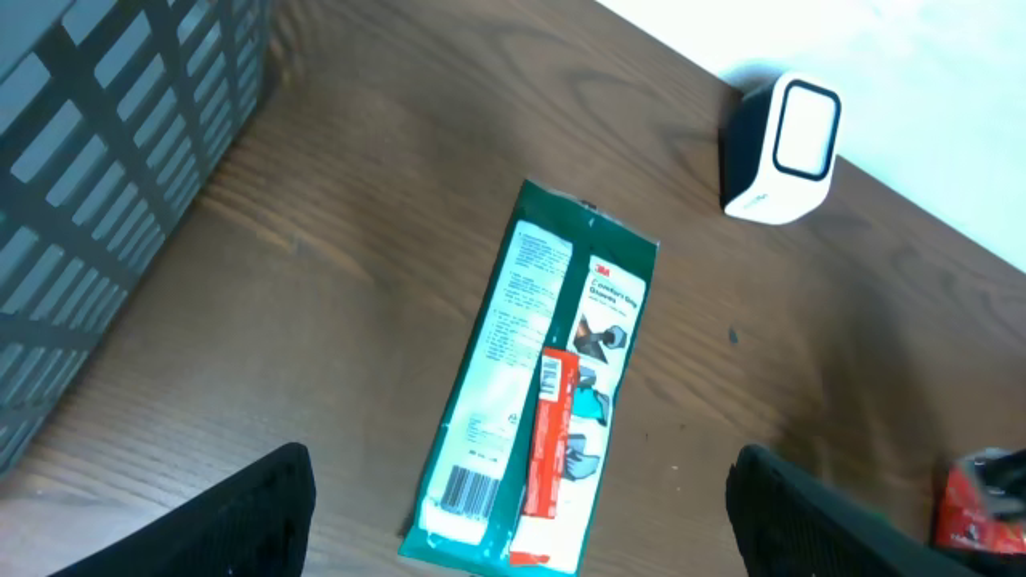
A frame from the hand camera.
<question>how wide would u say the white barcode label @ 472,488 is
Answer in mm. Leave out the unit.</question>
<answer>35</answer>
